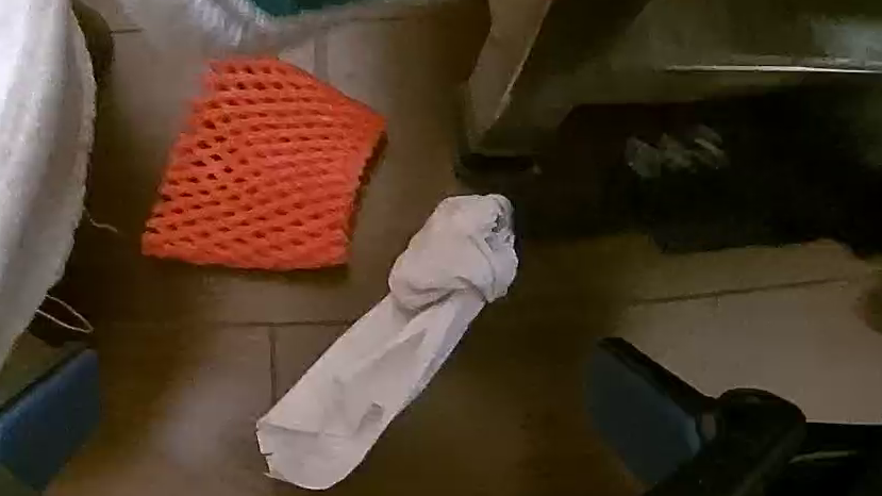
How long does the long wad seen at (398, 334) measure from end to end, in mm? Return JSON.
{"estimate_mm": 150}
